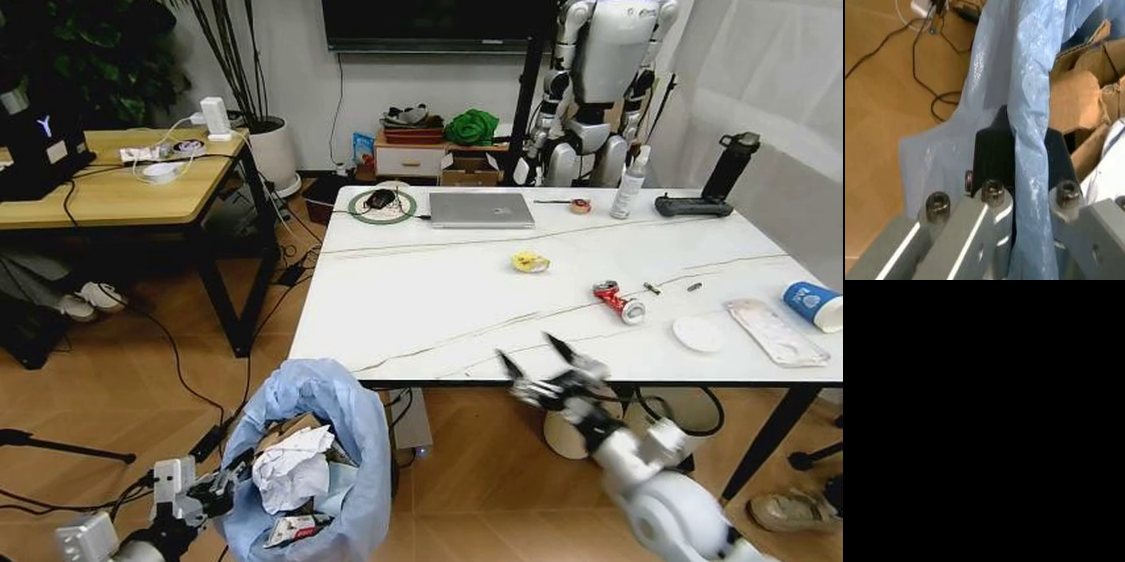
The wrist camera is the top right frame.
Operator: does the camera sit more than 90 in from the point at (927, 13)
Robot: Nope
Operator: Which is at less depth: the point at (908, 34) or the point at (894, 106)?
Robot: The point at (894, 106)
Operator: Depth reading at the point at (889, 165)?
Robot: 36.9 in
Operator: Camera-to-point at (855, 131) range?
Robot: 37.3 in
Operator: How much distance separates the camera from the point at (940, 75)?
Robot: 46.0 in
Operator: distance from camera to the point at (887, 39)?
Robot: 45.4 in
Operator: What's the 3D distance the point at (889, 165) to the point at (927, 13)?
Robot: 23.8 in
